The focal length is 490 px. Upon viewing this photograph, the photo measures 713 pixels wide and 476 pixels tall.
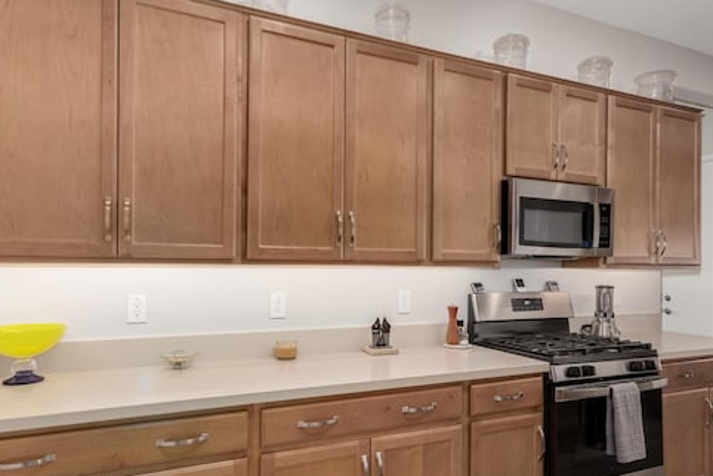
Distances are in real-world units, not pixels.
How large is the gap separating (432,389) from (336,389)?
0.44 m

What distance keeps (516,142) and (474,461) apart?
1638 mm

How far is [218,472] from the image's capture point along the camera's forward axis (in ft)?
5.37

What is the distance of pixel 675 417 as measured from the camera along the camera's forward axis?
264 centimetres

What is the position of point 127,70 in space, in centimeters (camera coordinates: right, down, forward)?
(-86, -63, 190)

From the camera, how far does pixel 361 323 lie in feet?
8.50

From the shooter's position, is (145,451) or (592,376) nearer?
(145,451)

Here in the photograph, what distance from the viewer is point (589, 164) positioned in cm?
290

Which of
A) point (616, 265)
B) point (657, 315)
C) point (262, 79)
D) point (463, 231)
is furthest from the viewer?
point (657, 315)

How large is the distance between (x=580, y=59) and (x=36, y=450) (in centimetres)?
361

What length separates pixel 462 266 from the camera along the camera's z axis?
269cm

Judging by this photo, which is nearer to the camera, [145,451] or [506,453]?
[145,451]

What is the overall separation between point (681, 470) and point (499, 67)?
244 centimetres

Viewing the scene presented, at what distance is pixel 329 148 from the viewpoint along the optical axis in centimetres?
222

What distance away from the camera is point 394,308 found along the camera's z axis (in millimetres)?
2673

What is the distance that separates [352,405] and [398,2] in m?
2.17

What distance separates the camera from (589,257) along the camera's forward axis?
9.80ft

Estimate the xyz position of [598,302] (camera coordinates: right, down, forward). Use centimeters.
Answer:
(148, 40, 298)

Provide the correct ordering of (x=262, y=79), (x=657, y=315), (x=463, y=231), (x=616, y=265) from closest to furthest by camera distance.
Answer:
(x=262, y=79) < (x=463, y=231) < (x=616, y=265) < (x=657, y=315)

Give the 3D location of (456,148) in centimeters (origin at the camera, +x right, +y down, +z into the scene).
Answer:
(51, -45, 252)

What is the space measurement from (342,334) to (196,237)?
3.07ft

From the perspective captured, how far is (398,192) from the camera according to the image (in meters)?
2.37

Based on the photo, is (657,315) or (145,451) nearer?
(145,451)
